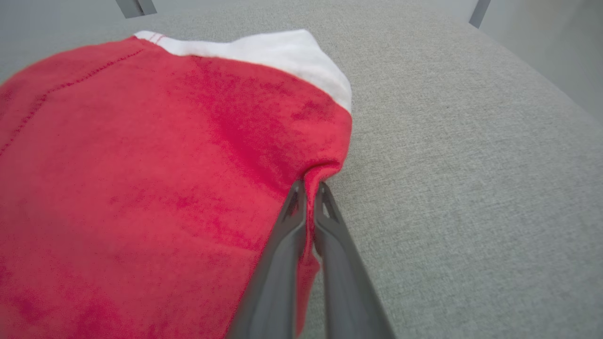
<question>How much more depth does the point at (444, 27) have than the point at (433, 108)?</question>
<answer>9.2cm</answer>
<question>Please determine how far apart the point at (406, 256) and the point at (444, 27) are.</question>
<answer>28.5cm</answer>
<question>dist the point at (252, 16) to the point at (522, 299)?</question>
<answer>32.3cm</answer>
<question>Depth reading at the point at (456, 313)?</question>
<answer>10.2cm</answer>
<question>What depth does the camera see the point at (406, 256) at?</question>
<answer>11.5cm</answer>
